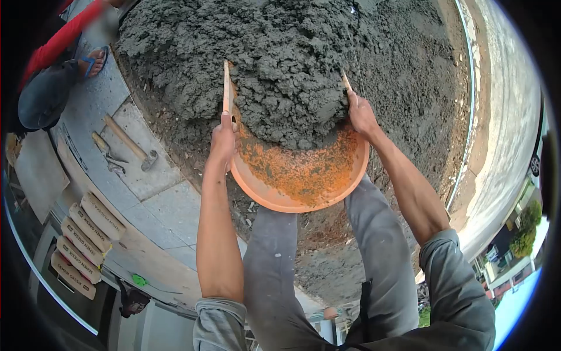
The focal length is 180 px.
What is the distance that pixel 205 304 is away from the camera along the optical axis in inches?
7.86

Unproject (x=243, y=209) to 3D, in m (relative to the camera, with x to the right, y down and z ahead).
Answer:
(-0.176, 0.154, 0.826)

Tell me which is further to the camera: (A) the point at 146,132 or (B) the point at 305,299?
(B) the point at 305,299

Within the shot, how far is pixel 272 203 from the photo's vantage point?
16.20 inches

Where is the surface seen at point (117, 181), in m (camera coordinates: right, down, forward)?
(-0.811, 0.027, 0.618)

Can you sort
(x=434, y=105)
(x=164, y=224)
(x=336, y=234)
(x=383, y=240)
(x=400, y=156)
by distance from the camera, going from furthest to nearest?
(x=336, y=234), (x=164, y=224), (x=434, y=105), (x=383, y=240), (x=400, y=156)

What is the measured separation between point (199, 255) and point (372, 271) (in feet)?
1.152

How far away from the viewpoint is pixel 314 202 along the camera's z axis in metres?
0.445

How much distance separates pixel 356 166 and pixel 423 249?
0.281 m

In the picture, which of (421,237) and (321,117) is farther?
(321,117)

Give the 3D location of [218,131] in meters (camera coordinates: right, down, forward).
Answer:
(-0.127, -0.092, 0.347)

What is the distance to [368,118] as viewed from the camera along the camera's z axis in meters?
0.347

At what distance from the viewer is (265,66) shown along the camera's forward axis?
0.340 meters

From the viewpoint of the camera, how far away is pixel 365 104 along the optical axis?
35.3 centimetres

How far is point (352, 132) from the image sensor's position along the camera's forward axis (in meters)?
0.456

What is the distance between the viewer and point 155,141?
525 millimetres

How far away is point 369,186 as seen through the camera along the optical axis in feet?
1.534

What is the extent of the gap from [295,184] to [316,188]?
0.063 m

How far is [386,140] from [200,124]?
532mm

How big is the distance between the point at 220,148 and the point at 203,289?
261 millimetres

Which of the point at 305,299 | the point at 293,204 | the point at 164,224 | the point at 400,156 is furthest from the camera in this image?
the point at 305,299

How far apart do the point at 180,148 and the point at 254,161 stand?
344 mm

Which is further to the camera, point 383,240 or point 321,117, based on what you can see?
point 321,117
